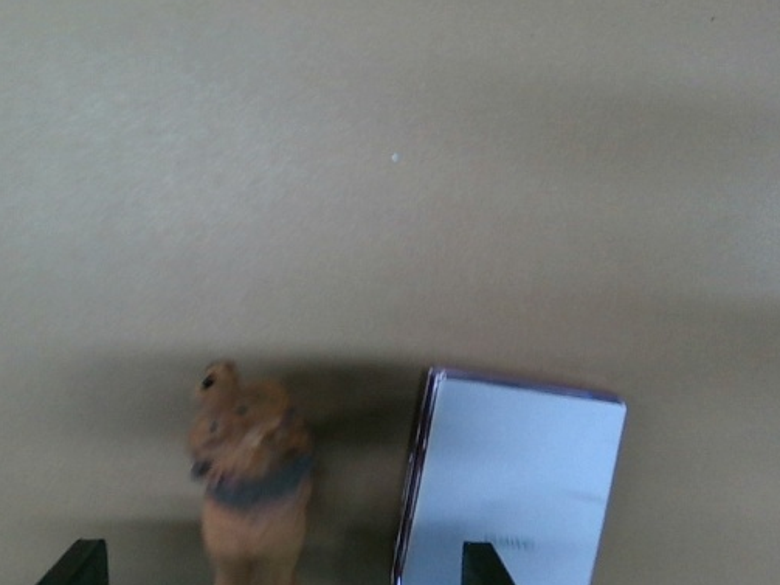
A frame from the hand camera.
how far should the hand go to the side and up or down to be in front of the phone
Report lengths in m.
0.077 right / 0.011 up
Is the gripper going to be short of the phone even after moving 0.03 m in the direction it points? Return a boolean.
true
